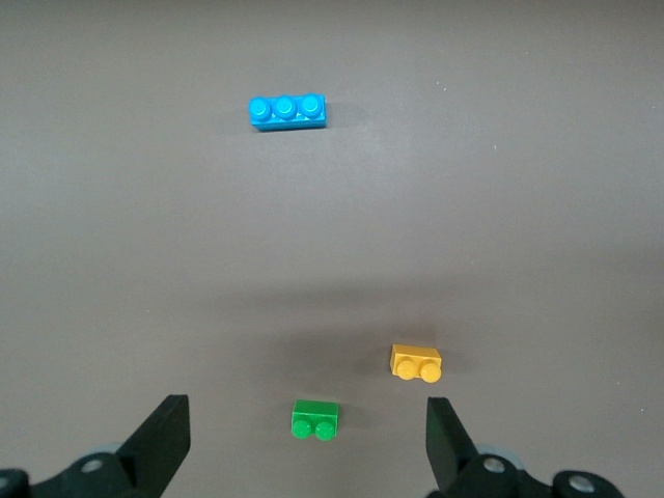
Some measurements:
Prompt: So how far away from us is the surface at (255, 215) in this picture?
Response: The depth is 55.0 centimeters.

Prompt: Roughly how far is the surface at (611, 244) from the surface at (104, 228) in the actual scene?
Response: Roughly 70.0 centimeters in a straight line.

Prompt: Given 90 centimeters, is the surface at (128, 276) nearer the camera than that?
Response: Yep.

